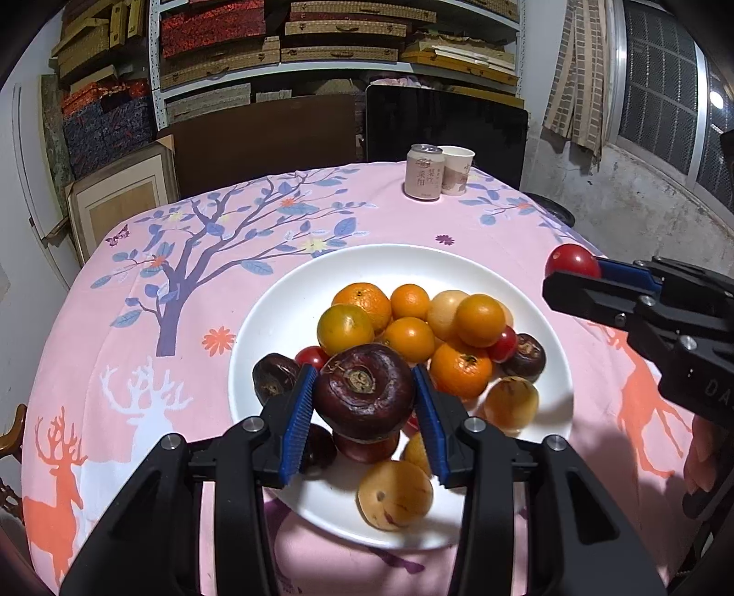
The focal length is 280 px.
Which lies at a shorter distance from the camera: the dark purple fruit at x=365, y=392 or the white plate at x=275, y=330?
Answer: Going with the dark purple fruit.
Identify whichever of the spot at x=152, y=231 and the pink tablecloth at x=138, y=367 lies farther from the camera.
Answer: That would be the spot at x=152, y=231.
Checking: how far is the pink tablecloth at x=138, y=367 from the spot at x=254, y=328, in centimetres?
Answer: My estimate is 14 centimetres.
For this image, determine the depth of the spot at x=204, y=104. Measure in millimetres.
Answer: Looks like 856 millimetres.
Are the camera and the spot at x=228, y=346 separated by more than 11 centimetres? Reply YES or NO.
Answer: YES.
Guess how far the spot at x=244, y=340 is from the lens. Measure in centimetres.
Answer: Its depth is about 19 centimetres.
